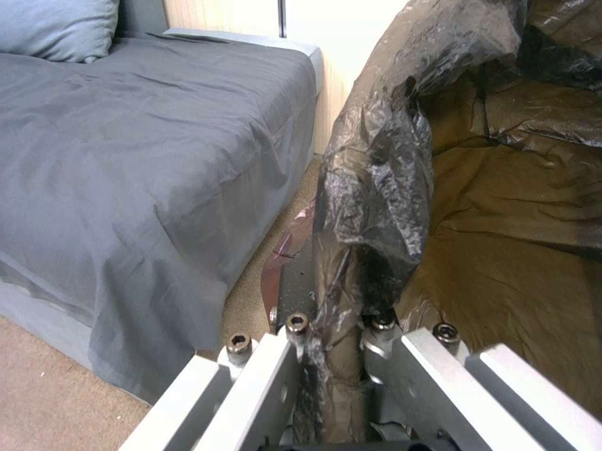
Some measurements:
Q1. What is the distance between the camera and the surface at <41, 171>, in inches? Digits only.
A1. 16.8

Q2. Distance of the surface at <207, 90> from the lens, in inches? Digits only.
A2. 25.0

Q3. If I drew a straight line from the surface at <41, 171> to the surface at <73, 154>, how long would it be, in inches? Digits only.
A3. 1.7

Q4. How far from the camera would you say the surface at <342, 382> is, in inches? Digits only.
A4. 3.9

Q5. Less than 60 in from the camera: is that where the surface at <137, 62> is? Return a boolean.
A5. True

